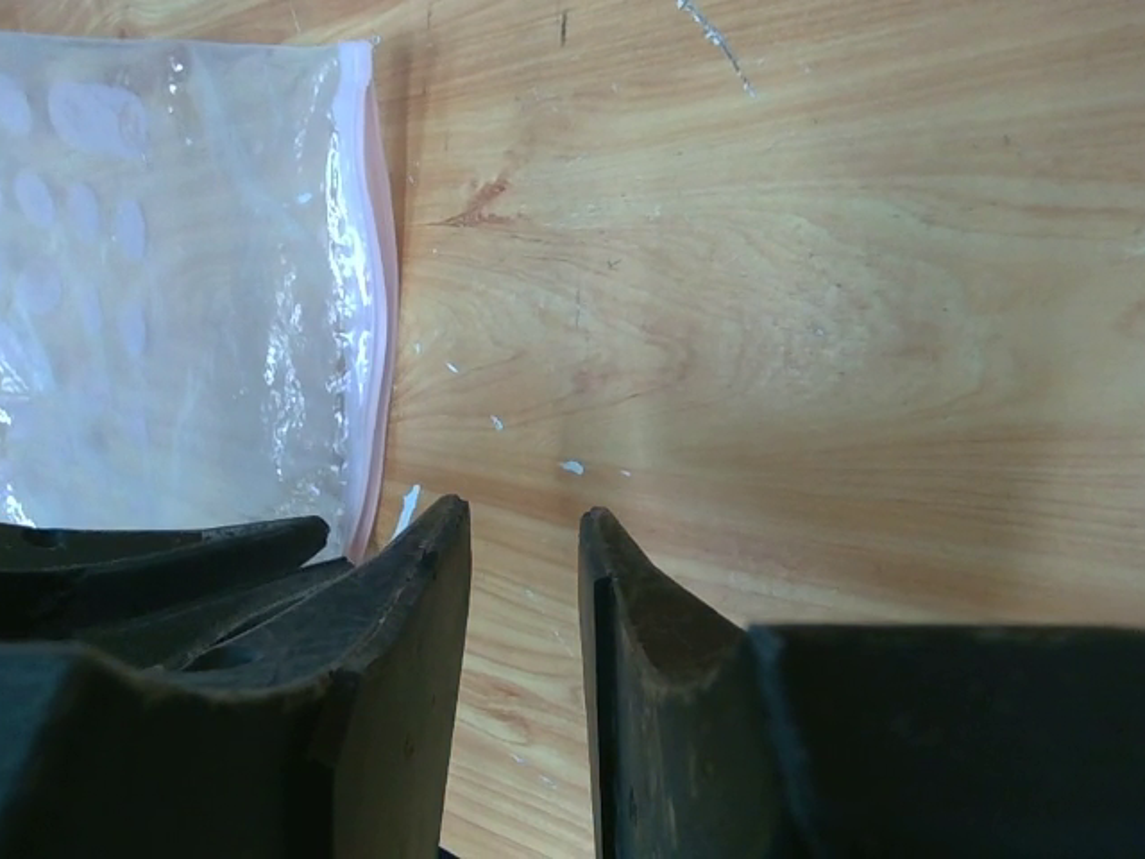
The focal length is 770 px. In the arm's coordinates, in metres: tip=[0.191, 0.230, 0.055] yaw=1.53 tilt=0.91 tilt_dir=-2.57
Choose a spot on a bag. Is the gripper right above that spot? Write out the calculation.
Bag: at (104, 269)
Where the gripper would land: (636, 474)
Error right in the image ≈ -0.262 m
Error up in the image ≈ 0.054 m
Image right, in the arm's axes = (cos(yaw), sin(yaw)) = (cos(1.53), sin(1.53)) = (0.041, 0.999)
Image up, in the arm's axes = (-sin(yaw), cos(yaw)) = (-0.999, 0.041)
Move = error right × image right + error up × image up = -0.262 × (0.041, 0.999) + 0.054 × (-0.999, 0.041) = (-0.065, -0.260) m
New position = tip + move = (0.191, 0.230) + (-0.065, -0.260) = (0.126, -0.030) m
Length of the move = √((-0.065)² + (-0.260)²) = 0.268 m
Lined up (within 0.02 m)? 0.268 ≥ 0.02, so no
